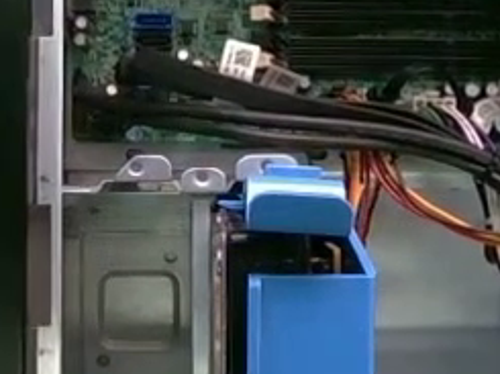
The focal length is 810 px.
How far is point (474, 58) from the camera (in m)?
0.36
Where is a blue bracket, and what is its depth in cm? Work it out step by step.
Position in the image: (311, 352)
Endpoints: (247, 303), (374, 301)
Span in pixels = √((374 - 247)² + (303 - 301)²) = 127 px
True span ≈ 1.9 cm
Depth = focal length × true span / span in pixels = 810 × 1.9 / 127 = 12.1 cm
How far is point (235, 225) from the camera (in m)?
0.13
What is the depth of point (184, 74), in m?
0.30
